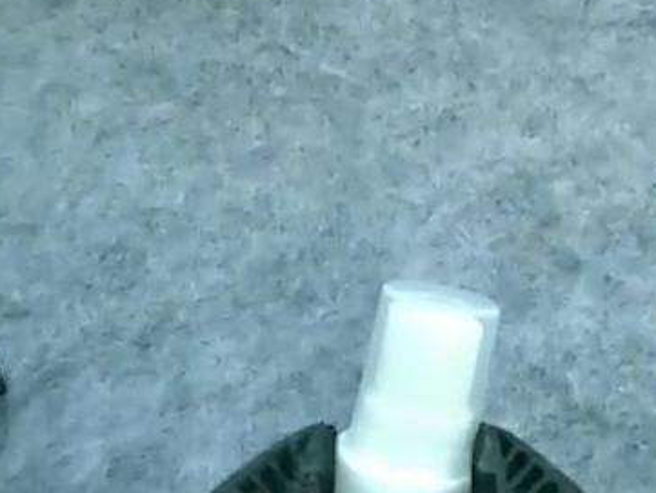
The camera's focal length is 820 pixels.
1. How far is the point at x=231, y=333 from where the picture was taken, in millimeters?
Roughly 166 mm.
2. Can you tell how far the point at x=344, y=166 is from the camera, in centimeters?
The camera is 17.6 cm from the point at x=344, y=166.
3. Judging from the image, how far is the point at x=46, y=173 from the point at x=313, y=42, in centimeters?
approx 6.6 cm
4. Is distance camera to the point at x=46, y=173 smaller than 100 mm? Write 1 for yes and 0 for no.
0
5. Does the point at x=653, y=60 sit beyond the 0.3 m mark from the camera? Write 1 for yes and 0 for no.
0
